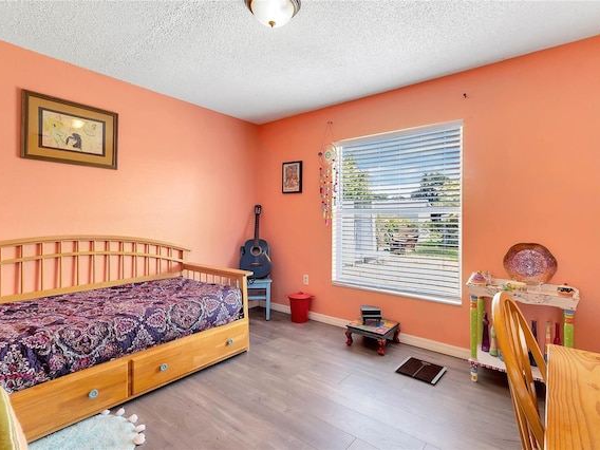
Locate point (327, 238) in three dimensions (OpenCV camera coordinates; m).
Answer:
(0.31, 0.14, 3.32)

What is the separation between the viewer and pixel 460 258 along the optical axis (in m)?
2.51

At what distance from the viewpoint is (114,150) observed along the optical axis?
107 inches

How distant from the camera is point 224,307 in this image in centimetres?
246

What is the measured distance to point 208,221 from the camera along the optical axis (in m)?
3.49

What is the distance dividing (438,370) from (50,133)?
11.2 feet

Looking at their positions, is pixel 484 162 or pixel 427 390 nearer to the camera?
pixel 427 390

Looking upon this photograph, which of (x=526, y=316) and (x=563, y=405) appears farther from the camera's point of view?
(x=526, y=316)

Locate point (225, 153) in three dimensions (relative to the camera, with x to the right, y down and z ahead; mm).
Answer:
(-875, -842, 3642)

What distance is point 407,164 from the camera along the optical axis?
2797mm

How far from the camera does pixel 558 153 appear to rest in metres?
2.06

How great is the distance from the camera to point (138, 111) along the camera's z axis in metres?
2.88

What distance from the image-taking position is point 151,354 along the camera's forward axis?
77.7 inches

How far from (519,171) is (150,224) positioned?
3.19 m

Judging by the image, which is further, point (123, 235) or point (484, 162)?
point (123, 235)

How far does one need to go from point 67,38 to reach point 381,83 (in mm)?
2380

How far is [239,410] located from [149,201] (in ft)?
6.83

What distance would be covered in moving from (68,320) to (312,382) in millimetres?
1540

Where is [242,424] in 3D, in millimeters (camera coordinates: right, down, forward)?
(-313, 1090, 1683)

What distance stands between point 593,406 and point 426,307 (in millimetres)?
2066

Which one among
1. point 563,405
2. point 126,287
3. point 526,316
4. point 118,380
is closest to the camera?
point 563,405

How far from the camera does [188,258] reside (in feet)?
10.9

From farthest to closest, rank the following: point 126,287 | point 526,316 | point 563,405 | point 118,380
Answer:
point 126,287 → point 526,316 → point 118,380 → point 563,405
